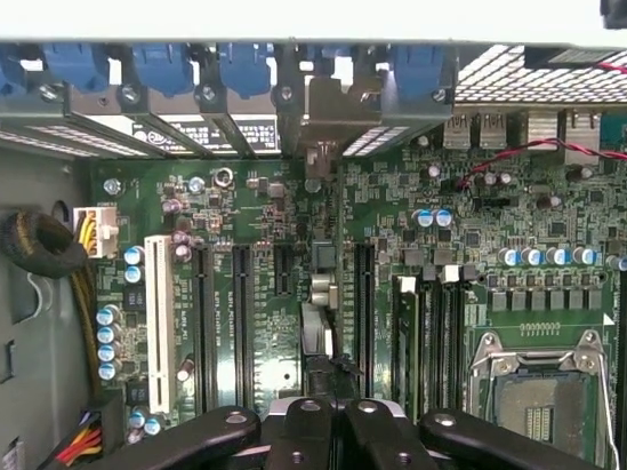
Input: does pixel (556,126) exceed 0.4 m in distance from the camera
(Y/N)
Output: N
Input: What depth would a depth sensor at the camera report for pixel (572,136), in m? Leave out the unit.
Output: 0.203
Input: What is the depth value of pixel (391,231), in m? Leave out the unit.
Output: 0.232
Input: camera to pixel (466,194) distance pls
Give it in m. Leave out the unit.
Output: 0.231
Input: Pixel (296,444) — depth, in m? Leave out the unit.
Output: 0.090
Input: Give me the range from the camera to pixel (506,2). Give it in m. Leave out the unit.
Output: 0.079
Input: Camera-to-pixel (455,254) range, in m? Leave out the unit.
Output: 0.234
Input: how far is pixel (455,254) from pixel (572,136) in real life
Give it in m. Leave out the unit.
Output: 0.077
